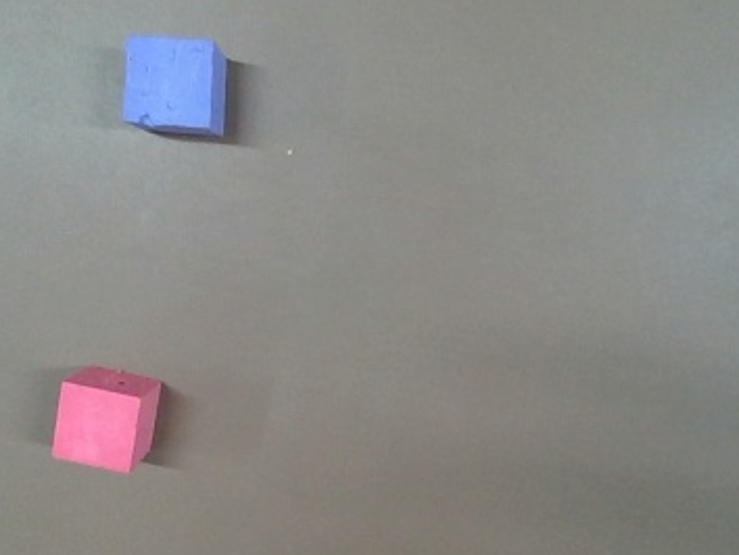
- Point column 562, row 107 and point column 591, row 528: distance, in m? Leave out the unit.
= 0.335
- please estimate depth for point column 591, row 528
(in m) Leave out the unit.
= 0.650
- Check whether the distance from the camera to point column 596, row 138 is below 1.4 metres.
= Yes.
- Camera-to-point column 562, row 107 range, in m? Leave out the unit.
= 0.625
